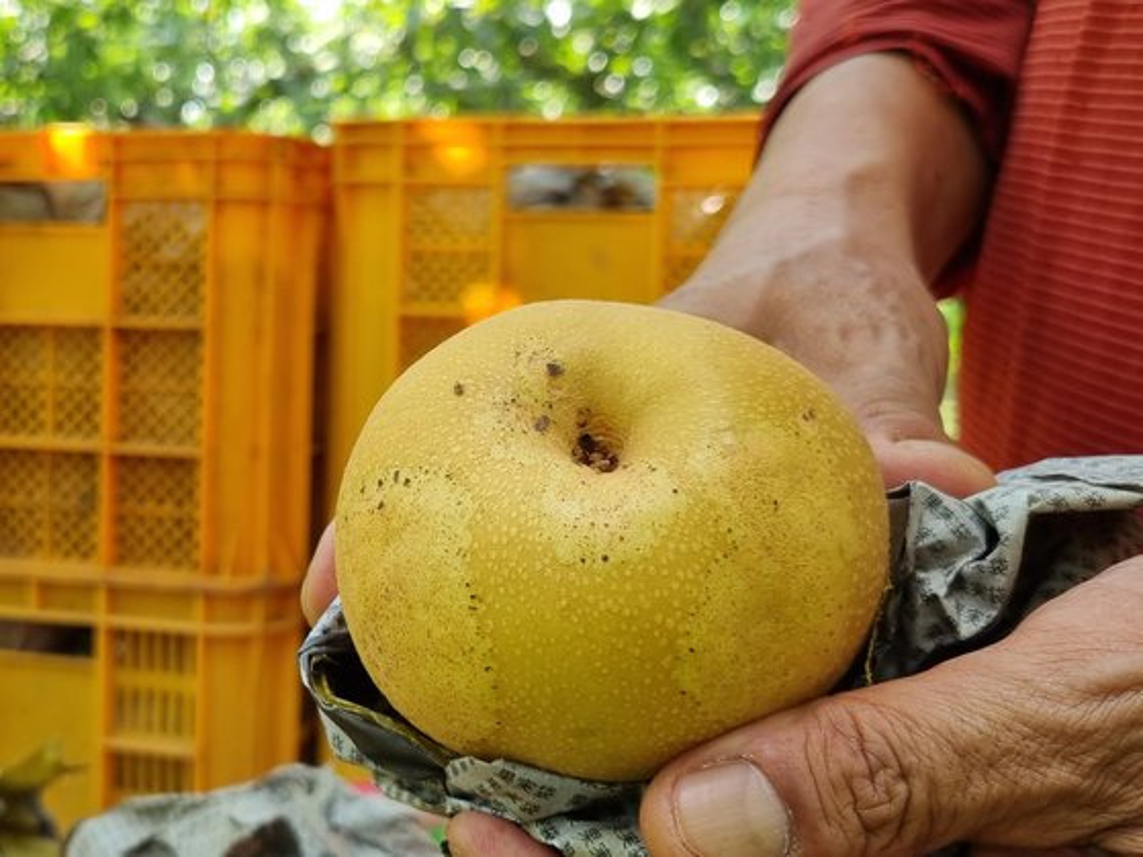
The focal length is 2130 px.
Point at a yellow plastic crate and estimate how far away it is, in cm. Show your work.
Location: (510, 230)
Edges: (334, 295), (755, 131)
Size in the image = sqrt((755 - 334)^2 + (295 - 131)^2) = 452 px
True size: about 36.0 cm
Distance from the camera = focal length * true size / size in the image = 2130 * 36.0 / 452 = 169.6 cm
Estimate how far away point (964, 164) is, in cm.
128.2
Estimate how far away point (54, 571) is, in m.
1.657
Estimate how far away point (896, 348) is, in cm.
110.8
